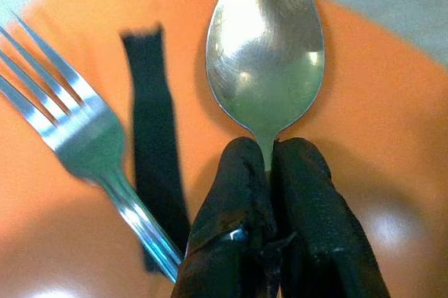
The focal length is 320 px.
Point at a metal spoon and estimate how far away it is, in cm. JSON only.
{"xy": [266, 43], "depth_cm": 11.0}
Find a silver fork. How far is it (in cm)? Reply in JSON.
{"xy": [84, 133], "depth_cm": 10.9}
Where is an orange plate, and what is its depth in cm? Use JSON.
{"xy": [403, 133], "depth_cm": 10.4}
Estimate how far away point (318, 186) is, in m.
0.074
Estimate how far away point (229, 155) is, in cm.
9.6
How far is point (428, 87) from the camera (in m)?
0.109
